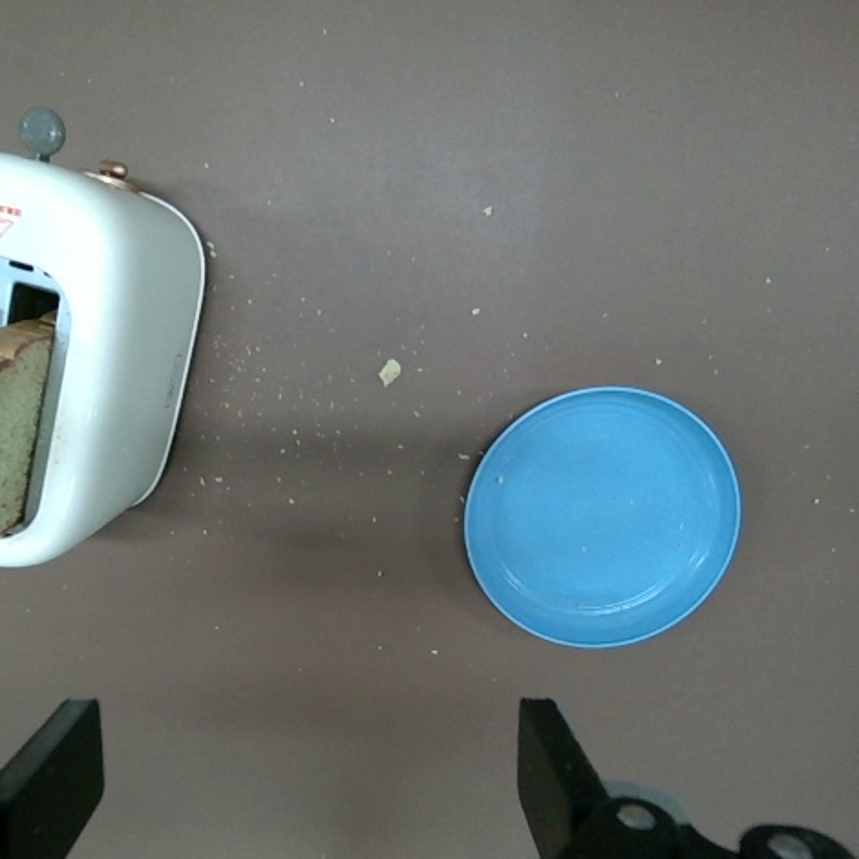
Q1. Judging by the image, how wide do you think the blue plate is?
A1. Best guess: 197 millimeters.

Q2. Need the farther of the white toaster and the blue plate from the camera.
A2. The blue plate is further.

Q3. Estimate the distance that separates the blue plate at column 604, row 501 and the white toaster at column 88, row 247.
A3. Best guess: 388 millimeters.

